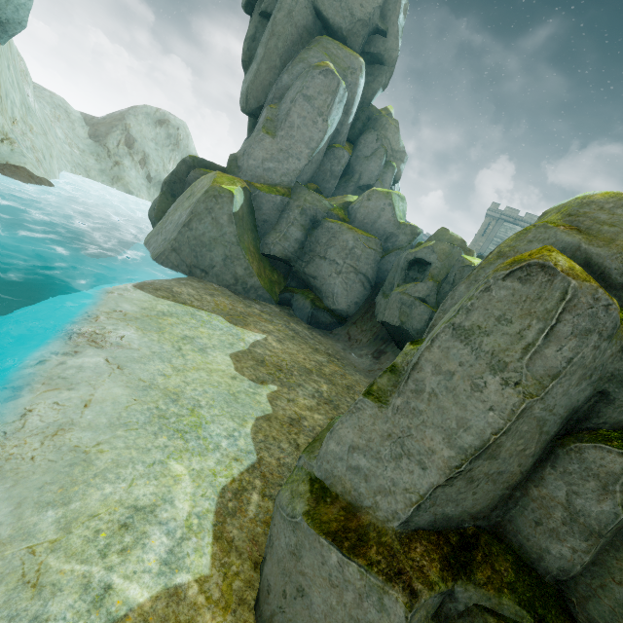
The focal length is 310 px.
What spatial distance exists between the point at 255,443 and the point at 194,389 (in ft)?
6.44

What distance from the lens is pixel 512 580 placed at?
110 inches

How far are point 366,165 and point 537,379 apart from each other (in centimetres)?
2392

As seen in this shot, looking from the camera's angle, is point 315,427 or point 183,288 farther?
point 183,288

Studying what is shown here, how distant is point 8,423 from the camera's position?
4762 millimetres

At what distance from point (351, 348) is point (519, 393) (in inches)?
540

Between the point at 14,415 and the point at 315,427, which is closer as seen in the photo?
the point at 14,415

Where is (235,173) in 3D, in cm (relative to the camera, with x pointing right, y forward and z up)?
(-460, 1877, 830)

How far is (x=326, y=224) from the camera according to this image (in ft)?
59.5

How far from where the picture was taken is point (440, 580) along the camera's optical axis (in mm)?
2719

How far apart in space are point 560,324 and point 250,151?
19.5 metres

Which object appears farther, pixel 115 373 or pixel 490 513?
pixel 115 373

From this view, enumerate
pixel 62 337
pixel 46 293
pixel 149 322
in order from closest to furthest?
pixel 62 337
pixel 149 322
pixel 46 293

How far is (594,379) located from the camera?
9.08 ft

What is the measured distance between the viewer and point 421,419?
10.3 ft

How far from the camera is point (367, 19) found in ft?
67.2

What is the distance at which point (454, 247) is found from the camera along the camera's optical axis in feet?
45.7

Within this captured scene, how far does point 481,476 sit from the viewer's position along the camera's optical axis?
2.89 meters

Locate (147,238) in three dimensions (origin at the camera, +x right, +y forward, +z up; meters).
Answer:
(-10.10, 19.19, 4.53)

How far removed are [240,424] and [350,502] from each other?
3919mm

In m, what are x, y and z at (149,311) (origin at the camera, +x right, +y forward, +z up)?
(-5.28, 10.15, 0.02)

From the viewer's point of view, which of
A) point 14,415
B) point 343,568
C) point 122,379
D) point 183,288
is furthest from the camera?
point 183,288

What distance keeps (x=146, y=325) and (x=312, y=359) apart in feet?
20.4
